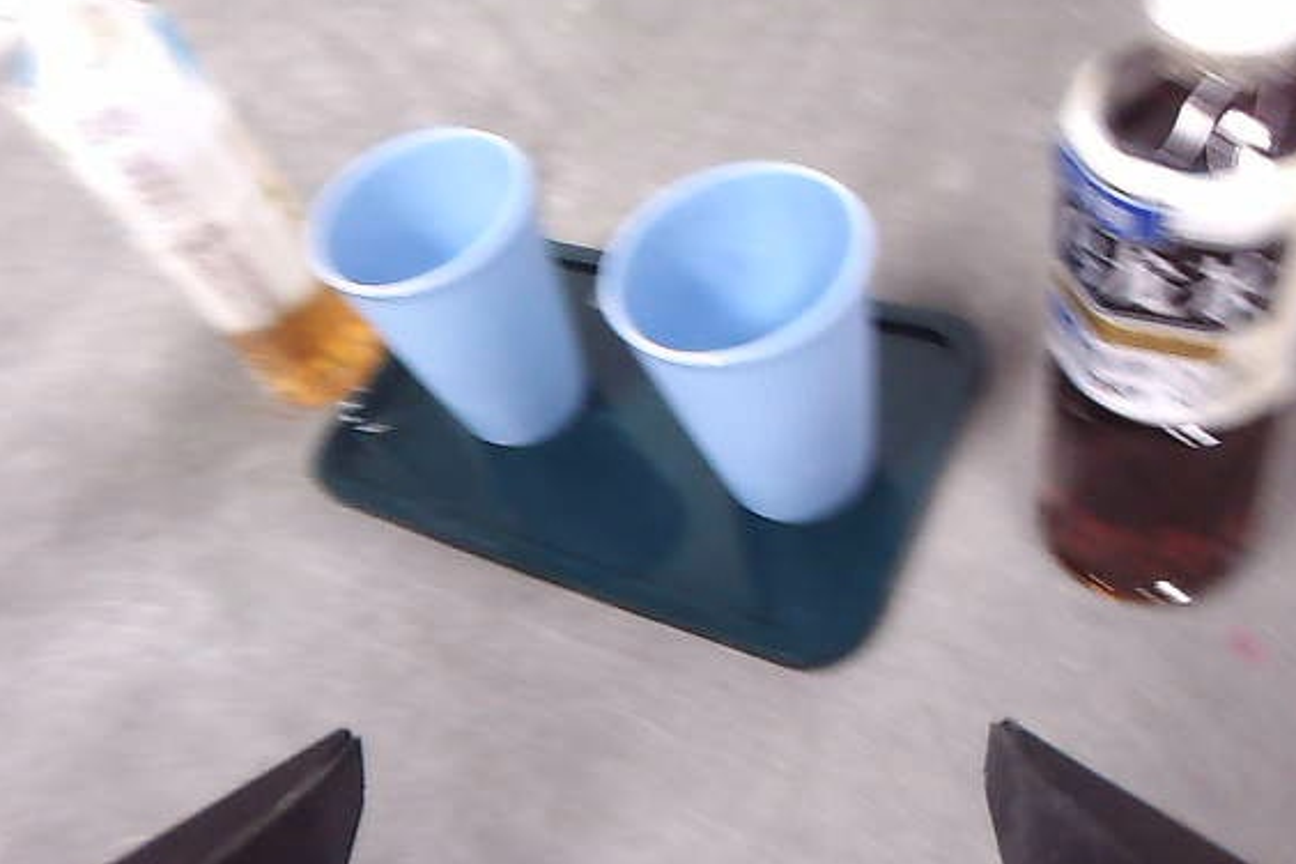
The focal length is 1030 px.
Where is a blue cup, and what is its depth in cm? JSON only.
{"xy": [421, 228], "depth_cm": 41.3}
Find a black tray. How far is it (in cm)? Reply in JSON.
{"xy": [612, 508], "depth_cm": 41.3}
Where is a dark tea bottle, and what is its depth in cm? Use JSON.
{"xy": [1214, 141], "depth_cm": 20.4}
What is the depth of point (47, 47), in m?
0.35
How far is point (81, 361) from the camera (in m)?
0.56
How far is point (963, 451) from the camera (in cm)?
38.9
